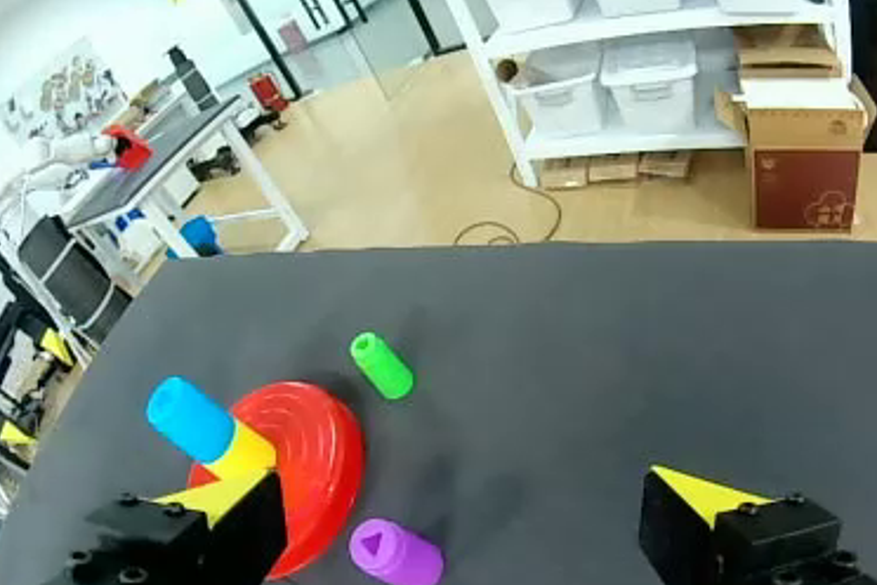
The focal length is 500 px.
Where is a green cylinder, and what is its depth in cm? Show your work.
Location: (373, 355)
Opposite edges: (356, 336), (407, 395)
Span in the image = √((407 − 356)² + (395 − 336)²) = 78 px
Real span ≈ 5.9 cm
Depth = focal length × real span ÷ span in the image = 500 × 5.9 ÷ 78 = 37.8 cm
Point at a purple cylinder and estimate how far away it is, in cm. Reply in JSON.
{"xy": [390, 553], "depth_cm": 23.8}
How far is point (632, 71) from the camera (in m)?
1.412
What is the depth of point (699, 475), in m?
0.258
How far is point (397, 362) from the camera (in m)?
0.368
